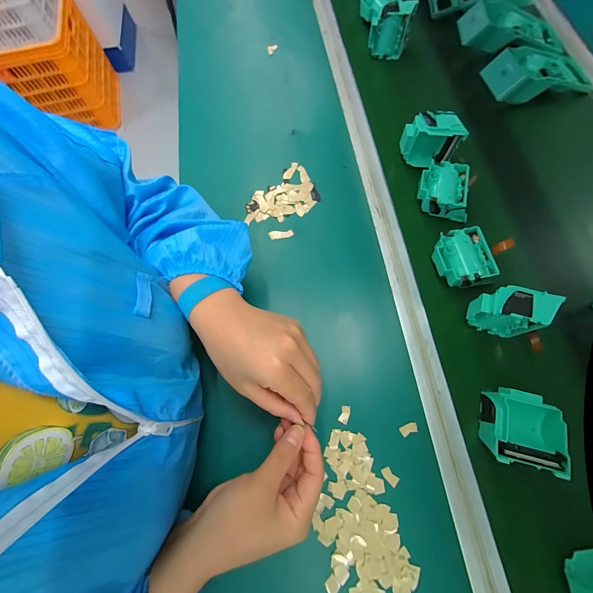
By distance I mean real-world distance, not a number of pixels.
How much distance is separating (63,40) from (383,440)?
5.873 feet

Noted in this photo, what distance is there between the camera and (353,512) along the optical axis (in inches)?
12.77

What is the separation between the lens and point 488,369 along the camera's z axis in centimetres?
39.8

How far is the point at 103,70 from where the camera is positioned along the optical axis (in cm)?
152.5

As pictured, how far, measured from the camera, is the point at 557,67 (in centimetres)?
52.4

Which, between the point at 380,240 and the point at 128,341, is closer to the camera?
the point at 128,341

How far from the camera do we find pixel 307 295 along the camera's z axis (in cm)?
42.3

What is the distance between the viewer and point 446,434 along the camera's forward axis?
1.139 ft

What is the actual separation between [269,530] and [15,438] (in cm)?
18.4

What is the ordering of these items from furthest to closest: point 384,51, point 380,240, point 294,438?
point 384,51 → point 380,240 → point 294,438

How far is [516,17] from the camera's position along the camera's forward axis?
1.875 ft

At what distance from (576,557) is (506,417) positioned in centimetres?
14.6

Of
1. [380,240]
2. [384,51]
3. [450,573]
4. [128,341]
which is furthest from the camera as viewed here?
[384,51]

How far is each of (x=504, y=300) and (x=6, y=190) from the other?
44.5cm

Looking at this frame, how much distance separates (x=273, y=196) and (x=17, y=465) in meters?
0.415

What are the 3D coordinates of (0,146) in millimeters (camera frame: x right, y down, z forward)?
(-183, -93, 182)

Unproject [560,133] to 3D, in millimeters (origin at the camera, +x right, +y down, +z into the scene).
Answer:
(454, -281, 506)

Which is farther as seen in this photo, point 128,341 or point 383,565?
point 383,565

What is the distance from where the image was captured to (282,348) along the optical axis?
24.3 centimetres

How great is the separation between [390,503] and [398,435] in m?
0.071

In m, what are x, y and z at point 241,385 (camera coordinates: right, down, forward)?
(-0.048, 0.078, 0.258)

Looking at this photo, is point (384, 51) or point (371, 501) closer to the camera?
point (371, 501)

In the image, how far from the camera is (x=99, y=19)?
148.5 cm
